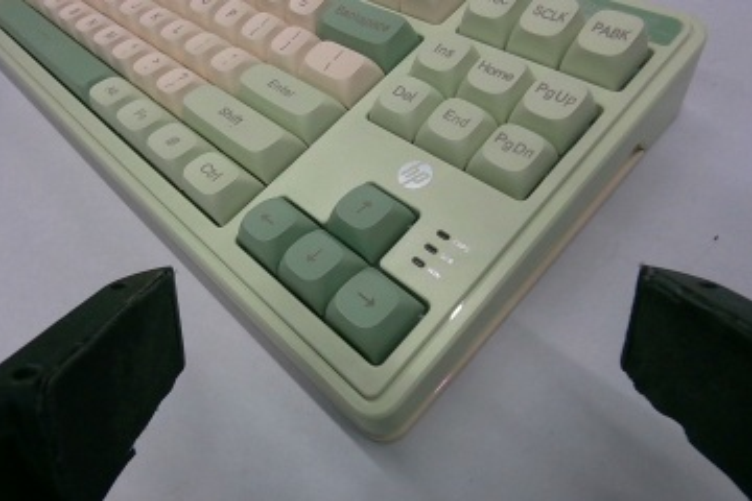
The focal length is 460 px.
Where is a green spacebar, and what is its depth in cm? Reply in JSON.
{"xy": [67, 61], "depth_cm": 19.3}
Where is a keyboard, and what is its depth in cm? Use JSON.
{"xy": [370, 151], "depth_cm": 13.8}
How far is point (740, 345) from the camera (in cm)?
6.3
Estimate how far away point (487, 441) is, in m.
0.113
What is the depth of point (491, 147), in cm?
12.1
